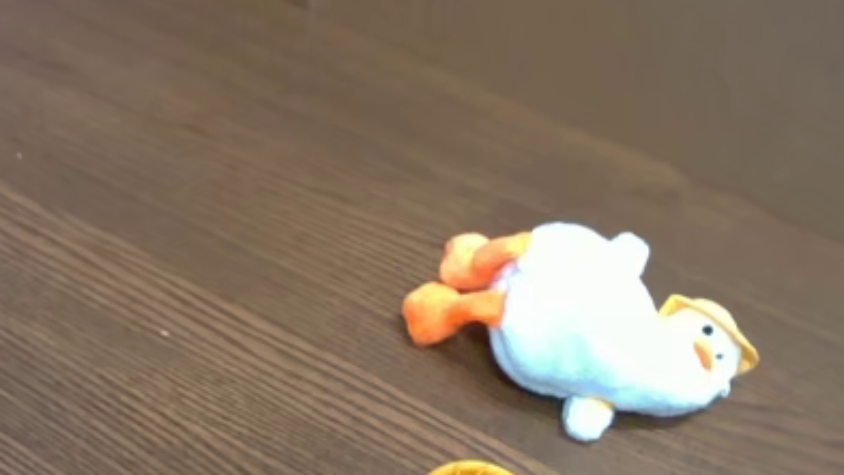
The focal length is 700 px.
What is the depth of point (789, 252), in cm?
53.1
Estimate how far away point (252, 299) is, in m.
0.343
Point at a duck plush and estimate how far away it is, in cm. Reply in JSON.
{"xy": [600, 351], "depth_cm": 30.9}
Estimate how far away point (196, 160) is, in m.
0.422
